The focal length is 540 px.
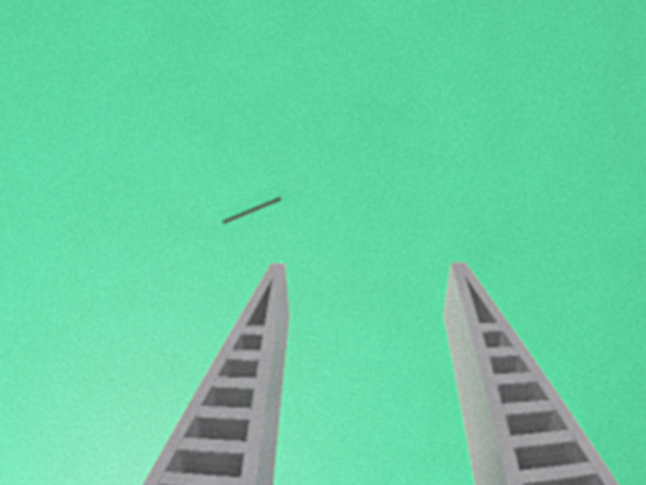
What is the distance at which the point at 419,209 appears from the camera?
15.29 inches

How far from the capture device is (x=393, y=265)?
0.393 m

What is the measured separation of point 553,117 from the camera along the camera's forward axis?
0.386 m

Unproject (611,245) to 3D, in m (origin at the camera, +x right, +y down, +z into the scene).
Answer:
(0.240, 0.004, 0.404)

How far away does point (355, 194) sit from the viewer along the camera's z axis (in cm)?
38.4

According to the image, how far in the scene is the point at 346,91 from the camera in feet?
1.226

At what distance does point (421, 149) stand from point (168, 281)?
8.22 inches

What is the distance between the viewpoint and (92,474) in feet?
1.314

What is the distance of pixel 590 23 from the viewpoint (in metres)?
0.378

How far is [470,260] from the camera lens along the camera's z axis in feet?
1.300

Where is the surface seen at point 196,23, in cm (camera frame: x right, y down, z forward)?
(-9.3, -15.7, 36.0)

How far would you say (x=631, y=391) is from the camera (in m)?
0.425

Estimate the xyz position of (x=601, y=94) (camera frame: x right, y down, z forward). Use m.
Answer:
(0.228, -0.119, 0.386)
